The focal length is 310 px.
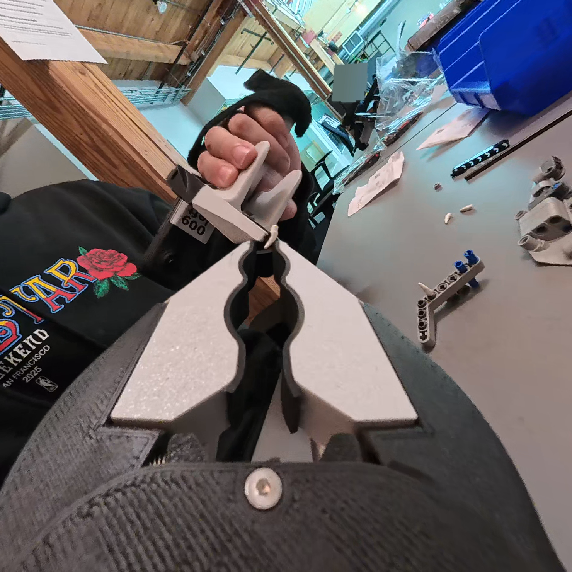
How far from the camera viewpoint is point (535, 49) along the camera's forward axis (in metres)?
0.31

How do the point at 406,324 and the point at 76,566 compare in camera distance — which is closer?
the point at 76,566

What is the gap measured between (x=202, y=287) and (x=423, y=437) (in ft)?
0.23

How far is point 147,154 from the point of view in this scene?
0.83 metres

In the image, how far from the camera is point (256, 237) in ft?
0.49

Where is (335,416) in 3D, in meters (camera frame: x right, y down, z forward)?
(0.010, 0.027, 0.068)

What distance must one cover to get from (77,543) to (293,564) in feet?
0.10

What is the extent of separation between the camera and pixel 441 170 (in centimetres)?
41.2

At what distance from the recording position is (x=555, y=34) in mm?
299

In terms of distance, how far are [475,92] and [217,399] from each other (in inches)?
18.45

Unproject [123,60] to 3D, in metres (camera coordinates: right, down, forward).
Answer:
(-2.104, -2.890, 3.681)

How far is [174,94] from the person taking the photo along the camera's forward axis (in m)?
4.57

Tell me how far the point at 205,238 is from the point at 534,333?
244 mm

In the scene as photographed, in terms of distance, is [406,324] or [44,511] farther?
[406,324]

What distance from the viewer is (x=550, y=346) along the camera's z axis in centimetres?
15.2

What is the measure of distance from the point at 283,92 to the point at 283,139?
0.131 ft

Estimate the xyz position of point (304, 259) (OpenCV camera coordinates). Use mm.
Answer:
(6, -10, 116)

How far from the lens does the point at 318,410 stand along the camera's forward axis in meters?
0.07

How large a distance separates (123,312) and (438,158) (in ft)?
1.52

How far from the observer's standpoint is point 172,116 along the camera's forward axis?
4.56 metres
